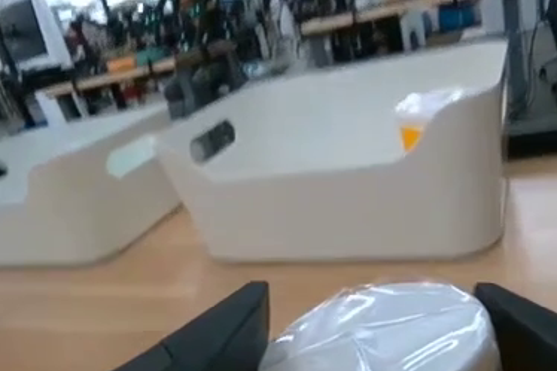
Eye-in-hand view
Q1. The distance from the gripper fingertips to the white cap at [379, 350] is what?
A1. 2.4 centimetres, roughly.

